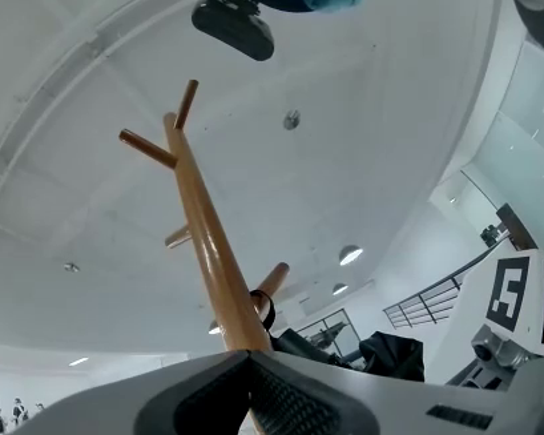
**Please report the distance between the lens and pixel column 141, row 158. [metres] Round it. Just the number.**
2.0

**Camera-to-pixel column 418, row 149 range? [metres] Round it. Just the number.**
3.1

**Estimate, in the real 3D scene, the distance from the pole near column 208, row 256 to pixel column 315, row 233. [metres] Round it. Just the number.**
4.4

**Pixel column 299, row 208 is how far from the camera? [metres] Round it. Just the number.**
3.7

**Find the distance between pixel column 315, row 233 and the camera. [metres] Round it. Just the number.**
4.4

**Pixel column 230, row 229 is further than the pole near column 208, row 256 by how much? [metres] Round it. Just the number.**
3.3

**If you measured straight from pixel column 230, row 229 to pixel column 277, row 397 with a ruler, what would you get? [metres] Round it. Just the number.**
3.5

